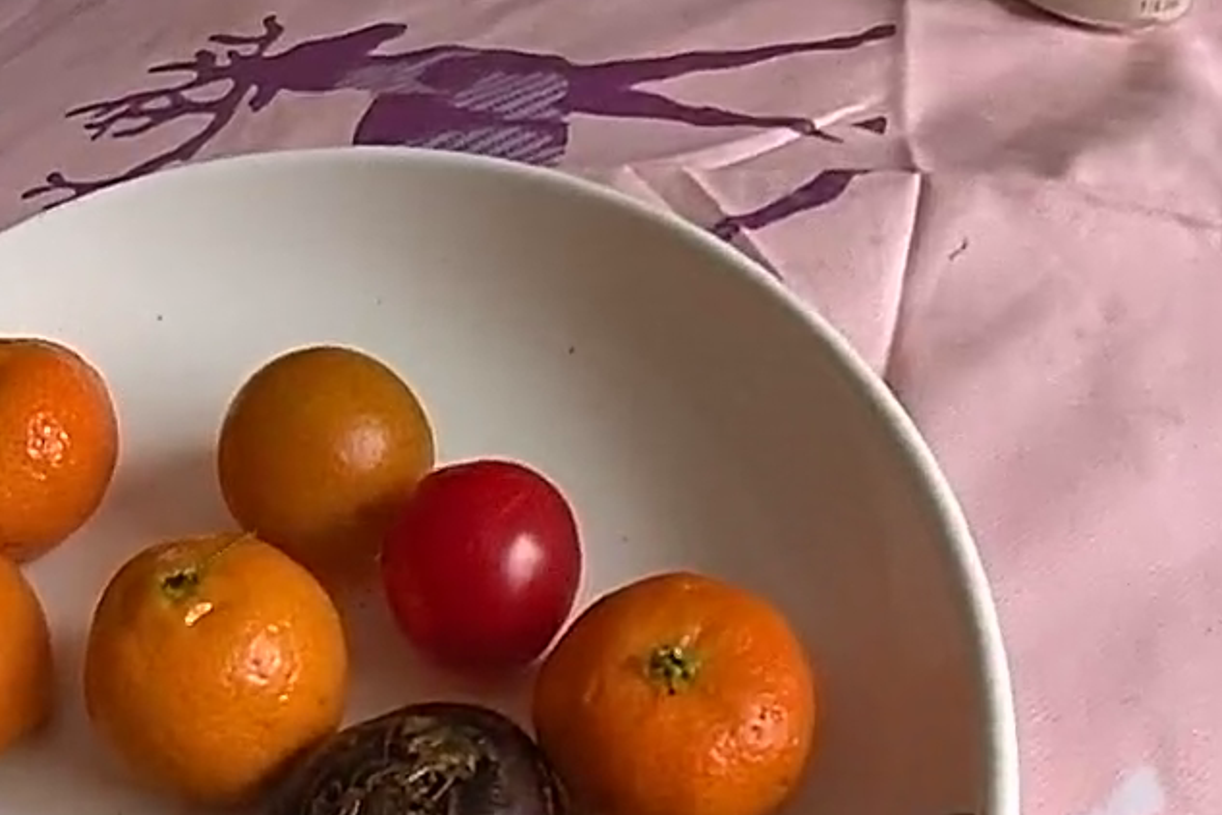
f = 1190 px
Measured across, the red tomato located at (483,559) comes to 3 centimeters.
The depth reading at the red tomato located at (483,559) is 17 centimeters.
